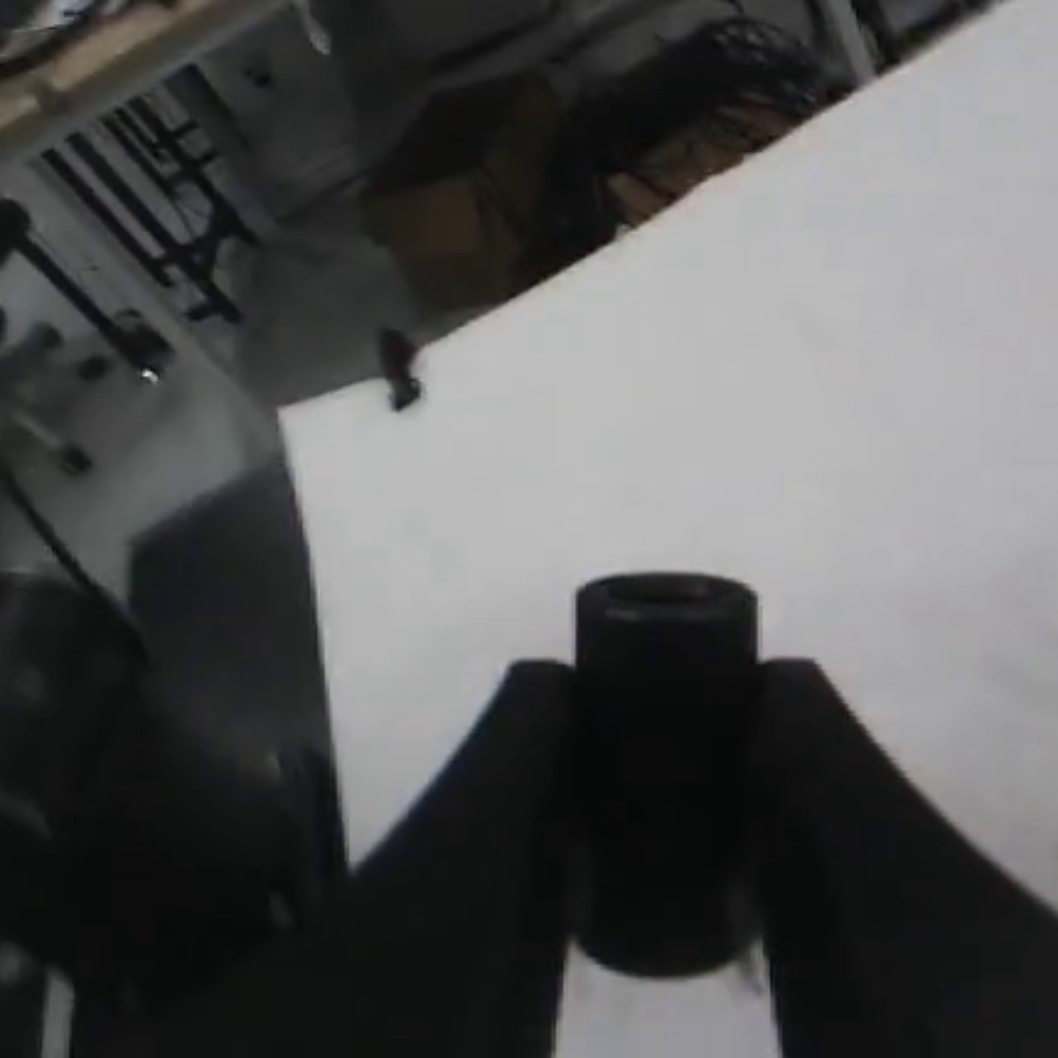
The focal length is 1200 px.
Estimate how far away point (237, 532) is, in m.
0.725
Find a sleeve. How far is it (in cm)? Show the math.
Location: (668, 786)
Endpoints: (668, 574), (668, 978)
Span in the image = 978 - 574 = 404 px
Real span ≈ 3.5 cm
Distance = focal length · real span / span in the image = 1200 · 3.5 / 404 = 10.4 cm
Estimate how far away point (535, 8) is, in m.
3.042
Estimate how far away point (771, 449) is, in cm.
57.0
